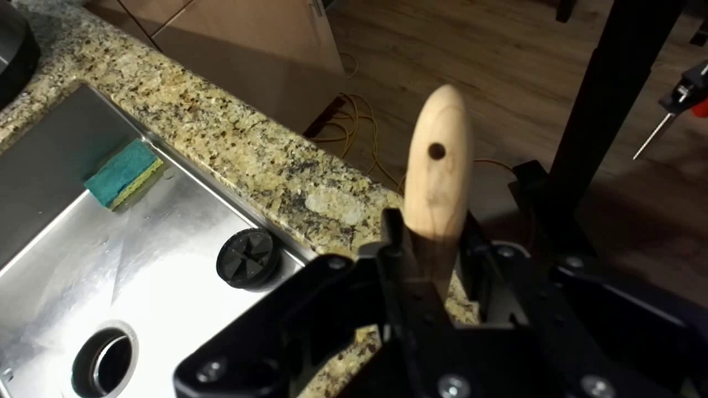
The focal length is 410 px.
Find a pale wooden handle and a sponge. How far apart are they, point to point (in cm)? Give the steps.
Pale wooden handle: pixel (438, 177), depth ~ 13.6 cm
Sponge: pixel (131, 166), depth ~ 66.0 cm
Gap across the image ~ 39.7 cm
Depth gap = 66.0 - 13.6 = 52.4 cm
Total distance = sqrt(gap across the image**2 + depth gap**2) = sqrt(39.7**2 + 52.4**2) = 65.7 cm
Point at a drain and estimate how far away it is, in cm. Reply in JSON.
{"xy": [104, 361], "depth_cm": 55.1}
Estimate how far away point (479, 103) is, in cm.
140.9
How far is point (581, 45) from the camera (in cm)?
142.6
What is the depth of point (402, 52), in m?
1.60
